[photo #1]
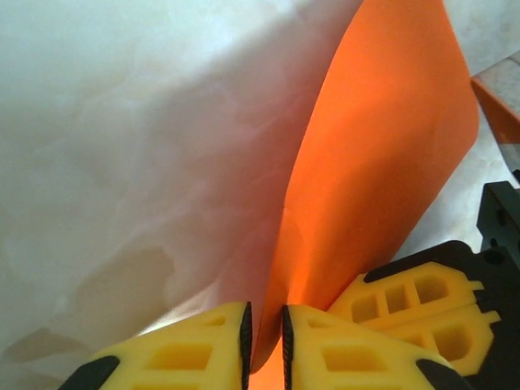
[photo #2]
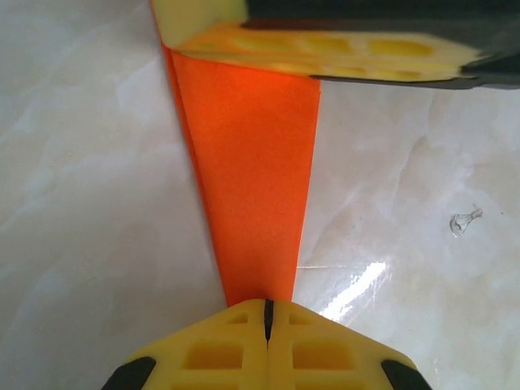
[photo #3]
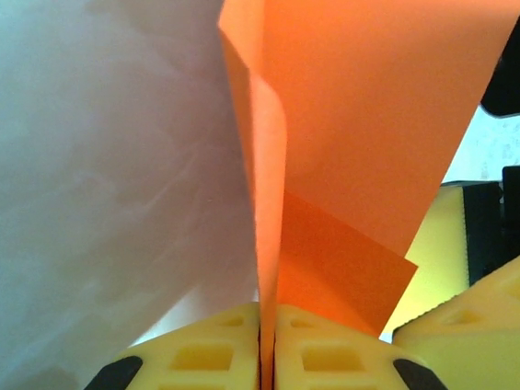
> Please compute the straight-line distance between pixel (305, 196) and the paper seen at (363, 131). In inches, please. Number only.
0.9
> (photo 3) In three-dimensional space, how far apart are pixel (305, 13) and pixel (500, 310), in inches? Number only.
3.2
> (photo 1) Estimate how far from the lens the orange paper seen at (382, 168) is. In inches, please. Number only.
5.5
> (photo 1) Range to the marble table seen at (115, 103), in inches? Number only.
3.1
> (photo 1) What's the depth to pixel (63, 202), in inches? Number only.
3.1
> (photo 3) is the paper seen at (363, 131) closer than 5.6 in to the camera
Yes.
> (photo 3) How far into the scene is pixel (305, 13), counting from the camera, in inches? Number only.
3.7
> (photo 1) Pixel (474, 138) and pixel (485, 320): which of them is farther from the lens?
pixel (474, 138)
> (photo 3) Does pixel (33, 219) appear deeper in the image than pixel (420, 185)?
No.
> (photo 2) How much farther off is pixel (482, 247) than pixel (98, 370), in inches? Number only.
1.3
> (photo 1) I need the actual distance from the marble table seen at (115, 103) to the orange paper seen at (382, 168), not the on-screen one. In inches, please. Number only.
4.0
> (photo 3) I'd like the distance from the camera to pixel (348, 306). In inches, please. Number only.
4.0
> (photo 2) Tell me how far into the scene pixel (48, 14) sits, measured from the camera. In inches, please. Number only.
3.3
